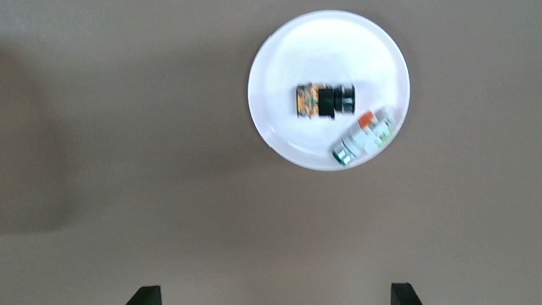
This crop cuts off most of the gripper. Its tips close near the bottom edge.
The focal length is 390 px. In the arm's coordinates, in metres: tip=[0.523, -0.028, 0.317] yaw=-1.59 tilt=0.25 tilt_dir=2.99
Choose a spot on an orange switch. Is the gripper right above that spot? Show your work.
Orange switch: pixel (322, 98)
Going straight down, the gripper lands at: (297, 107)
Gap right in the picture ≈ 0.028 m
Gap up in the picture ≈ 0.011 m
Picture right, in the arm's axes = (cos(yaw), sin(yaw)) = (cos(-1.59), sin(-1.59)) = (-0.019, -1.000)
Picture up, in the arm's axes = (-sin(yaw), cos(yaw)) = (1.000, -0.019)
Move = gap right × picture right + gap up × picture up = 0.028 × (-0.019, -1.000) + 0.011 × (1.000, -0.019) = (0.010, -0.028) m
Goal = tip + move = (0.523, -0.028) + (0.010, -0.028) = (0.533, -0.056) m
Length of the move = √(0.010² + (-0.028)²) = 0.030 m
Lined up (within 0.02 m)? 0.030 ≥ 0.02, so no
